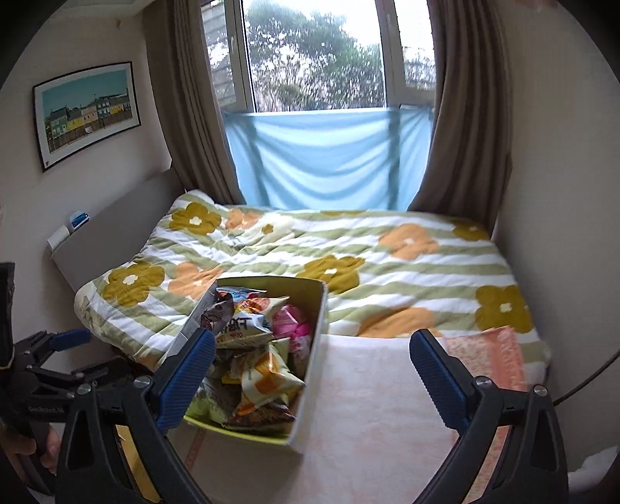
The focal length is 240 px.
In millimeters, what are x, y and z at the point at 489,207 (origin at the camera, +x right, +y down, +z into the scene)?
(1122, -358, 1145)

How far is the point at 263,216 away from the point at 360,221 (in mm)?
535

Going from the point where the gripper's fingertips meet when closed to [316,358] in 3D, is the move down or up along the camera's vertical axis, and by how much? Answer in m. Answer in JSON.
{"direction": "down", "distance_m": 0.104}

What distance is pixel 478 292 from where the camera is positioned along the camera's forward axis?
724 millimetres

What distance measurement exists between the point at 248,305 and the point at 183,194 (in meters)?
1.26

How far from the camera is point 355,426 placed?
0.33 meters

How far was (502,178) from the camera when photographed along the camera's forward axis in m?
0.99

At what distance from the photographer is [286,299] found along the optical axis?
406 mm

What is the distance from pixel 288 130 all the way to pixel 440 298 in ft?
4.11

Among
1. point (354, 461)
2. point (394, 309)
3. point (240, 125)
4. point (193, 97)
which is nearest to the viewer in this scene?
point (354, 461)

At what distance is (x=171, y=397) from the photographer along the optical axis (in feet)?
0.23

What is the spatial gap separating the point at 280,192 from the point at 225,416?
1.45m

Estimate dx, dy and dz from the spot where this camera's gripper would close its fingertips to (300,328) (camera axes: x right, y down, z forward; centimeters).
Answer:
(-1.9, 7.3, 27.4)

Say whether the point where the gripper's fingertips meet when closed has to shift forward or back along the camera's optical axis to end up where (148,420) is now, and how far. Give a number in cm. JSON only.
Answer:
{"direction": "back", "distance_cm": 7.8}

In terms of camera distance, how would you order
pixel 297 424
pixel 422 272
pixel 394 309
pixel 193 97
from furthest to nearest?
1. pixel 193 97
2. pixel 422 272
3. pixel 394 309
4. pixel 297 424

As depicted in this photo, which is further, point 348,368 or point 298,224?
point 298,224

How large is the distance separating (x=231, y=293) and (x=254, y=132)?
129.3 cm

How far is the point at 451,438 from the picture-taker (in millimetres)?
272

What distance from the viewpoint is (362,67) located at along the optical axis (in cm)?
102.5

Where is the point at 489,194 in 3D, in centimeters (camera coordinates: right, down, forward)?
(110.3, -43.4, 111.2)

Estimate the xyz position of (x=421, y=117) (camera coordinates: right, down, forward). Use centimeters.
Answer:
(65.1, -86.8, 109.5)

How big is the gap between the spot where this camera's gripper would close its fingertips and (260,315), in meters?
0.24

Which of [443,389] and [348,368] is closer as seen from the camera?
[443,389]

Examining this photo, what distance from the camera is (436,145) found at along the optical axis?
105.6 cm

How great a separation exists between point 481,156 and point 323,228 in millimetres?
1062

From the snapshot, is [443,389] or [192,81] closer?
[443,389]

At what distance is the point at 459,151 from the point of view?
104.9 cm
